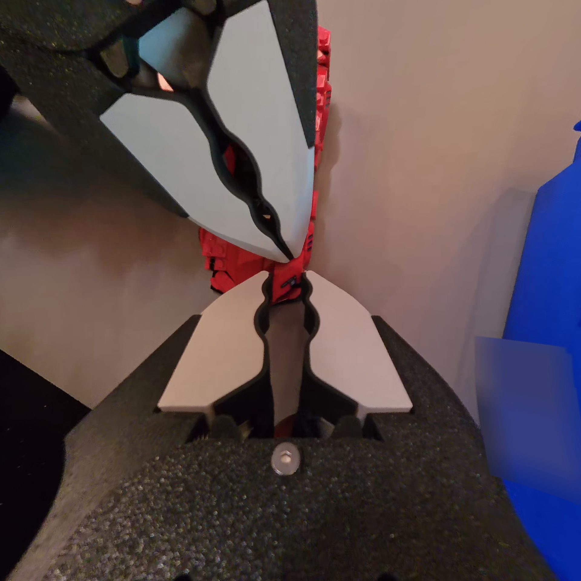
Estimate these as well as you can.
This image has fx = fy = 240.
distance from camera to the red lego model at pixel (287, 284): 14.3 centimeters
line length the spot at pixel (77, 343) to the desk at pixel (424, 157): 28.1 centimeters
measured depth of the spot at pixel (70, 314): 18.5 centimeters
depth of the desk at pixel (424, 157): 16.4 centimeters
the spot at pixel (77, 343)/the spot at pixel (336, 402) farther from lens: the spot at pixel (77, 343)
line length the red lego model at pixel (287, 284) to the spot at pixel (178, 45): 10.7 centimeters
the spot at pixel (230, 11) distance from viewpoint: 6.9 centimeters
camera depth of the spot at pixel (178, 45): 8.3 centimeters
